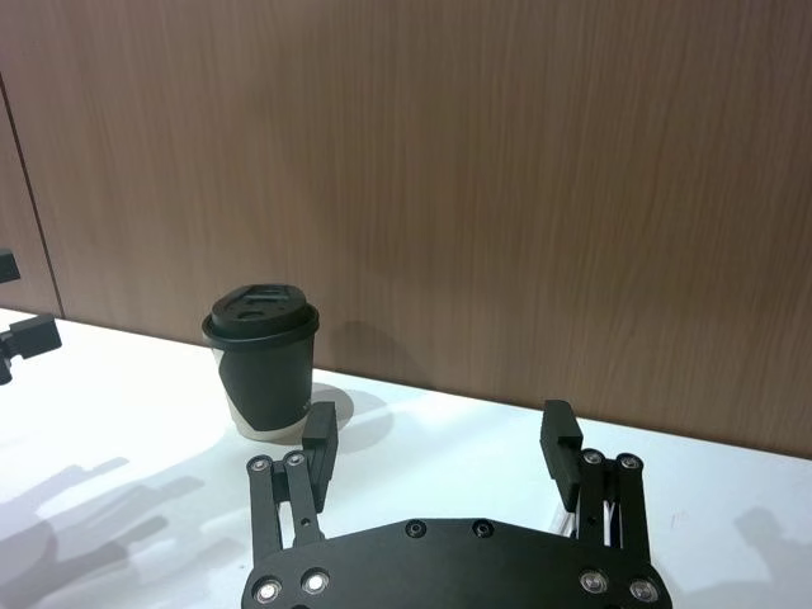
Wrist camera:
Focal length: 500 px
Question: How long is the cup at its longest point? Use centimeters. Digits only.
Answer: 12

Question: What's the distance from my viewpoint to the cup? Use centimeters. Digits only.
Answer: 36

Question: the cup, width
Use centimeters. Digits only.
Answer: 7

